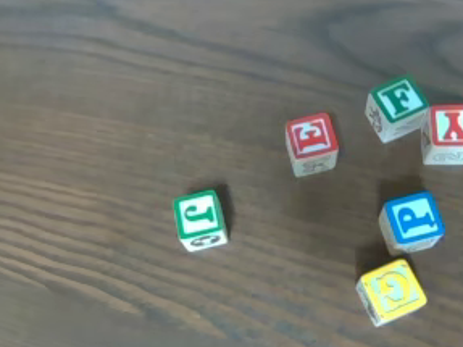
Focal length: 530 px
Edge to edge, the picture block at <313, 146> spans 3.3 cm.
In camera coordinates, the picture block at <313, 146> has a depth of 35.5 cm.
